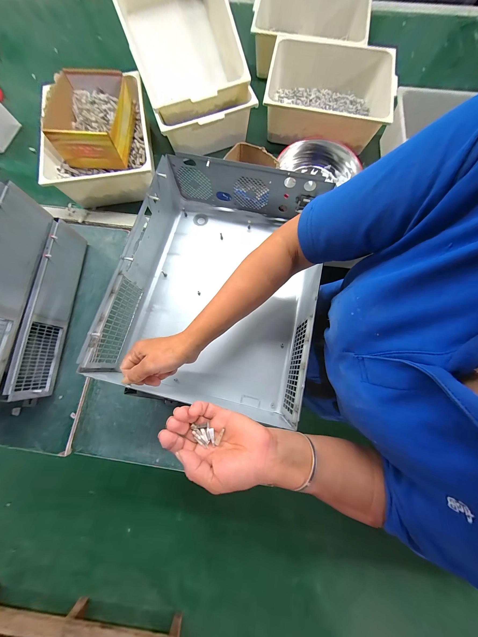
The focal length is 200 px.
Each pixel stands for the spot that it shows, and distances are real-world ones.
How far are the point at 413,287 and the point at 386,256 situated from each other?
4.9 centimetres

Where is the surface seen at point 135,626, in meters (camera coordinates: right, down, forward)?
(-0.487, 1.455, 0.964)

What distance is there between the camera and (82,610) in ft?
3.217

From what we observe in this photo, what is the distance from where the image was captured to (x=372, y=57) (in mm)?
681

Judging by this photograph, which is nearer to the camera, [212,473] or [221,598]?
[212,473]

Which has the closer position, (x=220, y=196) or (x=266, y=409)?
(x=266, y=409)

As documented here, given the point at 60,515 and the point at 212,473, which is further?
the point at 60,515

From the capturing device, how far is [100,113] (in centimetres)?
60.1

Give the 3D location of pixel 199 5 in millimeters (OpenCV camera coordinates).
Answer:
(-120, -944, 615)

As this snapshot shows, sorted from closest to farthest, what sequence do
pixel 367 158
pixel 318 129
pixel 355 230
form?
pixel 355 230 < pixel 318 129 < pixel 367 158

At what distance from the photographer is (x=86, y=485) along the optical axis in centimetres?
116.5

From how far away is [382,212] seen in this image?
0.183 metres

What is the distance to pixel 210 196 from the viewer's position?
462 mm

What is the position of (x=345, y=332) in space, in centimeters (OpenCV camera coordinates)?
(12.2, 1.6, 23.4)

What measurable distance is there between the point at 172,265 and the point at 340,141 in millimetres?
635

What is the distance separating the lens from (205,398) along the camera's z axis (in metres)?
0.376

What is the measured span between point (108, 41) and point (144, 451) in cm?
178.4

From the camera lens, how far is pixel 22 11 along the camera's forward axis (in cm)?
97.1

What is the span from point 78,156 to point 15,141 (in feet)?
1.278

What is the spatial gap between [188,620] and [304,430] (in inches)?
52.95

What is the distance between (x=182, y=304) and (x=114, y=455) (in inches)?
15.44

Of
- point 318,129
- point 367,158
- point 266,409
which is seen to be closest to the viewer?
point 266,409

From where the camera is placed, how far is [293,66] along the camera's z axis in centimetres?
67.7
